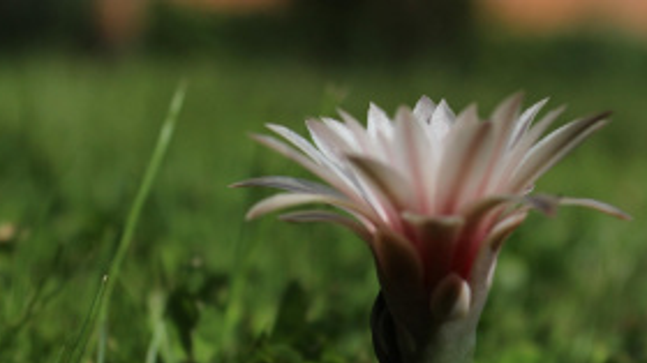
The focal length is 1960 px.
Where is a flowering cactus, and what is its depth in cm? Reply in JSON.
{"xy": [428, 230], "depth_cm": 26.6}
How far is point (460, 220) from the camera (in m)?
0.26
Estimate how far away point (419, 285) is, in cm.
27.3
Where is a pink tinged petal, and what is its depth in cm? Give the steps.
Position in the image: (287, 183)
Opposite edges: (232, 183), (338, 193)
Size in the image = sqrt((338 - 232)^2 + (193 - 183)^2) = 106 px
True size ≈ 1.5 cm
Distance from the camera = focal length * true size / size in the image = 1960 * 1.5 / 106 = 27.7 cm
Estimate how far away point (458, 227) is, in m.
0.26
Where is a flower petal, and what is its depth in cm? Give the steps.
Position in the image: (289, 202)
Opposite edges: (248, 209), (340, 199)
Size in the image = sqrt((340 - 248)^2 + (209 - 199)^2) = 93 px
True size ≈ 1.2 cm
Distance from the camera = focal length * true size / size in the image = 1960 * 1.2 / 93 = 25.3 cm
